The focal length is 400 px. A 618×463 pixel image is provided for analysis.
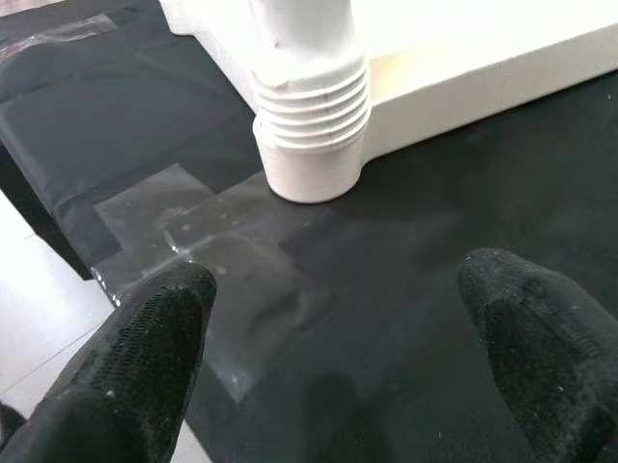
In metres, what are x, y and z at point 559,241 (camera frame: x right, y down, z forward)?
(0.120, 0.005, 0.193)

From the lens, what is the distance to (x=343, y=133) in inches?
7.55

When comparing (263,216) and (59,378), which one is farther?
(263,216)

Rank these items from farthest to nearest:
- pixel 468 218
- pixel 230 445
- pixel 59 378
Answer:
pixel 468 218, pixel 230 445, pixel 59 378

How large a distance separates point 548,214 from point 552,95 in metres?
0.11

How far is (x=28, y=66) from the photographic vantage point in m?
0.40

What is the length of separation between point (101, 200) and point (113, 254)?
5.0 cm

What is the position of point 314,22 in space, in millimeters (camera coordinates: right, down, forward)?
(0, -82, 155)

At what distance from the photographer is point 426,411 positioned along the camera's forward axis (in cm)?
14.9

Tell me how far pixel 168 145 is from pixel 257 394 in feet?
0.61

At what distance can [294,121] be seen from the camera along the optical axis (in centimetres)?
18.2

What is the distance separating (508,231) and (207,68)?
0.29 metres

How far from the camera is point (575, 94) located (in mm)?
268

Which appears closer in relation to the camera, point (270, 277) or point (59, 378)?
point (59, 378)

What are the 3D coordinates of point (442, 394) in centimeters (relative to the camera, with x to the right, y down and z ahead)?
(5.0, 6.3, 15.2)

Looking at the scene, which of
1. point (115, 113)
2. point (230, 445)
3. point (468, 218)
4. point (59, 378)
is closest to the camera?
point (59, 378)

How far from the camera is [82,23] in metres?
0.48

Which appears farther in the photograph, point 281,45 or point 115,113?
point 115,113

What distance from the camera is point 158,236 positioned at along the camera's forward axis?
221 millimetres

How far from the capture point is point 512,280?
80 mm

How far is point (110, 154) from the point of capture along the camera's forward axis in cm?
27.7

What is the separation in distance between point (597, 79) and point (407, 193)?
177 millimetres

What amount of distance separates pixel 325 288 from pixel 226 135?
0.14m
